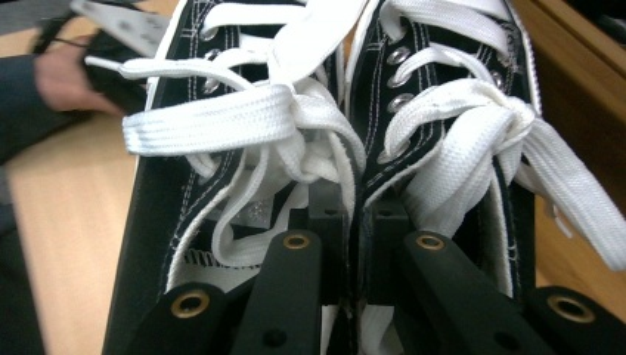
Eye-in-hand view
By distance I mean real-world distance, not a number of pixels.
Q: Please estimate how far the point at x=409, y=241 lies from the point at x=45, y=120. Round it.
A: ~43 cm.
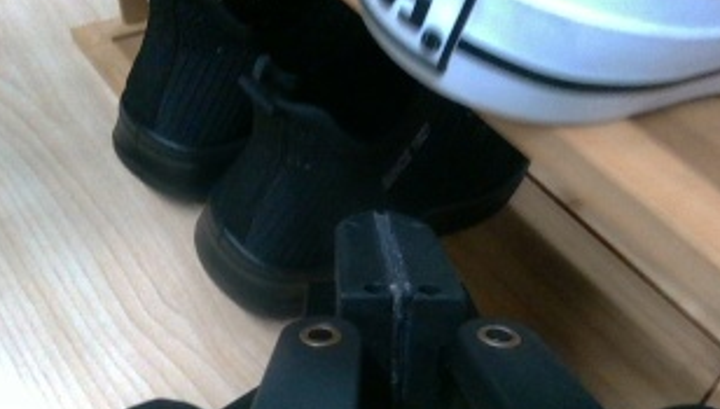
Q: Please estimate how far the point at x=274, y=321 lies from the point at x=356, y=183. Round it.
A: ~10 cm.
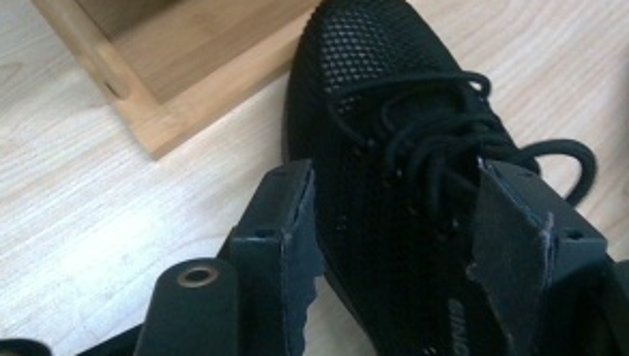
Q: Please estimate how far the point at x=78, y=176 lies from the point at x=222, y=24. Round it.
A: ~12 cm.
